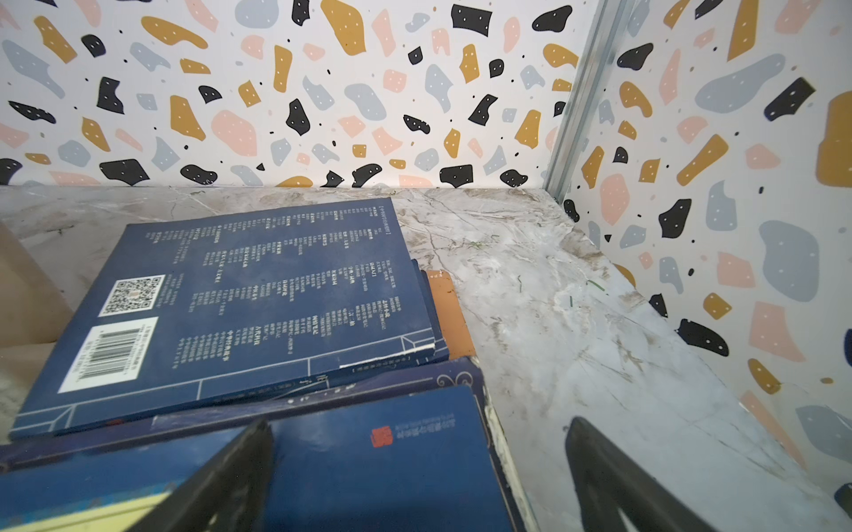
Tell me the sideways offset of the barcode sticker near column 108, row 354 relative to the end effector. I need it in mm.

Left 154 millimetres

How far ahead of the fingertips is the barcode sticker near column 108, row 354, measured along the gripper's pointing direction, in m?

0.048 metres

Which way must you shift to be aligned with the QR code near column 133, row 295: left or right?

Left

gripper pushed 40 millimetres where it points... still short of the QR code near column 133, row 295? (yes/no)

Yes

